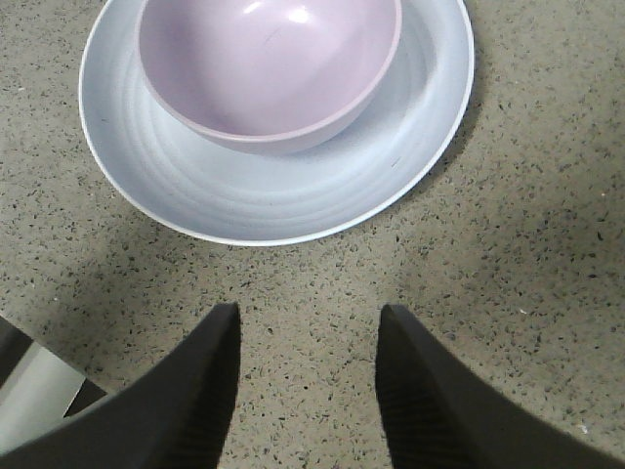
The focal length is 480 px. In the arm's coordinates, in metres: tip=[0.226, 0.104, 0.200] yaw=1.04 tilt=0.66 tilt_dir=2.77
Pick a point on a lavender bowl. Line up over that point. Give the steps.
Lavender bowl: at (264, 75)
Going straight down, the gripper lands at: (336, 347)
Error right in the image ≈ -0.044 m
Error up in the image ≈ 0.158 m
Image right, in the arm's axes = (cos(yaw), sin(yaw)) = (cos(1.04), sin(1.04)) = (0.506, 0.862)
Image up, in the arm's axes = (-sin(yaw), cos(yaw)) = (-0.862, 0.506)
Move = error right × image right + error up × image up = -0.044 × (0.506, 0.862) + 0.158 × (-0.862, 0.506) = (-0.158, 0.042) m
Target = tip + move = (0.226, 0.104) + (-0.158, 0.042) = (0.068, 0.146) m
Distance to move = √((-0.158)² + 0.042²) = 0.163 m
Lined up to begin with (within 0.02 m)? 0.163 ≥ 0.02, so no
